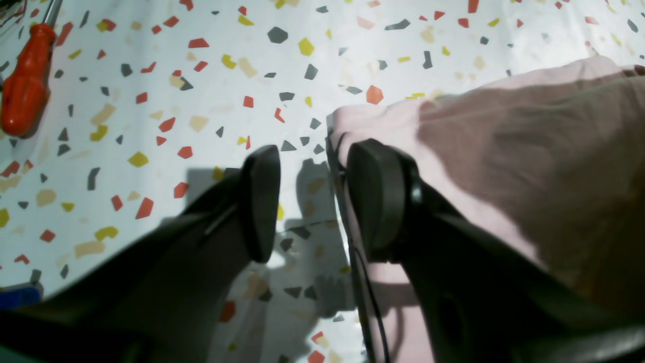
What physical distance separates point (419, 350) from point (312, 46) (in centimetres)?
21.1

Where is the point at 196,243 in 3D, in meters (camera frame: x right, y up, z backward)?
(-0.032, -0.015, -0.067)

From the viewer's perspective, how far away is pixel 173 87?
192 mm

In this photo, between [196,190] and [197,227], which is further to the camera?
[196,190]

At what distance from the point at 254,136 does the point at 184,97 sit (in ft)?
0.19

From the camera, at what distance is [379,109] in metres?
0.19

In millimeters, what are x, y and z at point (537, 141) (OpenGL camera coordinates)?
(133, 27, -173)

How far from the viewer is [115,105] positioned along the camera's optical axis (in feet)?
0.61

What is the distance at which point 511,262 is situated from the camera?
0.06 m

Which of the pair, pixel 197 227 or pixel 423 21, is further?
pixel 423 21

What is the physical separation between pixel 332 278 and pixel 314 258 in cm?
1.6

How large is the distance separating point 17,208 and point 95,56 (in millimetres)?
114

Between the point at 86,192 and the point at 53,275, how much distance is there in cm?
5.2

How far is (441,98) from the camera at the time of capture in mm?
191

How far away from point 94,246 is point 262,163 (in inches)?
5.86

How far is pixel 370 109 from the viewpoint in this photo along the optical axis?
189 mm

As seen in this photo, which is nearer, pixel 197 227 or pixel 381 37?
pixel 197 227

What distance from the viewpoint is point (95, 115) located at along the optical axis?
186 mm

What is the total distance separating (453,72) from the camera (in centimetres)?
19.6

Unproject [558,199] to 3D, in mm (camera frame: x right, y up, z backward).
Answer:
(144, -10, -170)

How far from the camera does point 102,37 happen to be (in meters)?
0.20
